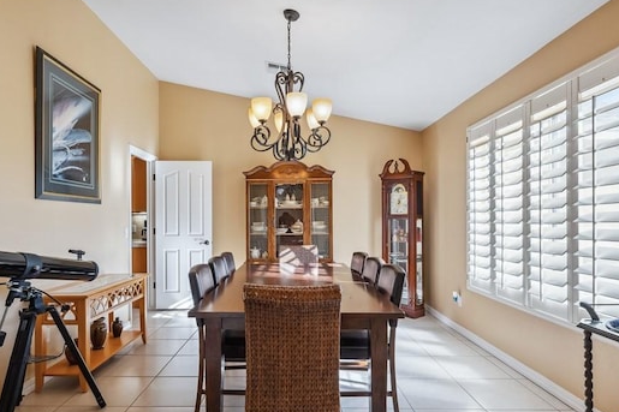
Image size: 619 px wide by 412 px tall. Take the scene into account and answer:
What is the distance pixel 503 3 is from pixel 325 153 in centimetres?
297

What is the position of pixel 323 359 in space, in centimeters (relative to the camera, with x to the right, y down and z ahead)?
(6, 67, 168)

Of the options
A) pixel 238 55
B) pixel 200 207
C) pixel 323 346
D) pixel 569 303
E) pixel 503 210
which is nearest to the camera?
pixel 323 346

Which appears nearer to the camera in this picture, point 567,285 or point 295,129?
point 567,285

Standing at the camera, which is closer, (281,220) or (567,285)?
(567,285)

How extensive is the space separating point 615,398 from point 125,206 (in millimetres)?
4170

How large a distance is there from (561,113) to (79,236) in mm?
3645

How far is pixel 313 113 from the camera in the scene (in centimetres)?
289

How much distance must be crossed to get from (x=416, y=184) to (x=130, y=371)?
361cm

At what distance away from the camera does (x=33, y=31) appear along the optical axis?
2.59 m

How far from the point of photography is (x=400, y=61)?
3408 millimetres

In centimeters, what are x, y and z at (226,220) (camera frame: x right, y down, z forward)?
(-111, 20, 508)

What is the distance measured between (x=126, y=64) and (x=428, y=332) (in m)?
4.25

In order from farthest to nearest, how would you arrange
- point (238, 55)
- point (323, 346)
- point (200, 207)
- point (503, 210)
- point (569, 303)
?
1. point (200, 207)
2. point (238, 55)
3. point (503, 210)
4. point (569, 303)
5. point (323, 346)

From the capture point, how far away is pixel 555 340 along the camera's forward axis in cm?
266

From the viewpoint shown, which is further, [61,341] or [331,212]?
[331,212]

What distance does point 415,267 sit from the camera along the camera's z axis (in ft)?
15.3

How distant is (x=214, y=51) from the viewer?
3.83 m

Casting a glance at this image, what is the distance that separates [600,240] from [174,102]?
15.4 ft

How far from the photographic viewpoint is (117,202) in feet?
12.5

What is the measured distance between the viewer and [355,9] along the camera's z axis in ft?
8.94

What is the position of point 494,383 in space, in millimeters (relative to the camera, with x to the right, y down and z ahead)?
(1307, 1267, 2813)

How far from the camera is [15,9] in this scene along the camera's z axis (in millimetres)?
2417
